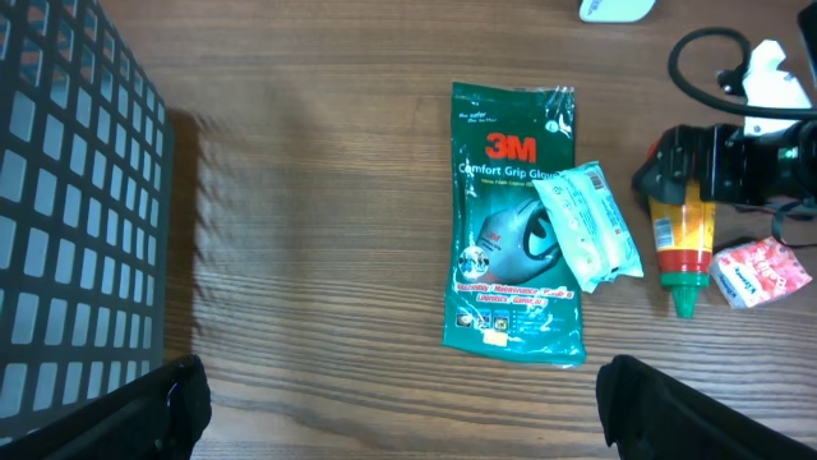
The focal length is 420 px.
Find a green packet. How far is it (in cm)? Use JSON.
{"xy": [512, 291], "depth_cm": 40.0}
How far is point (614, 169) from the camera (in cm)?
46.2
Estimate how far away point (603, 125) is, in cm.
47.8
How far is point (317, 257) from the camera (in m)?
0.43
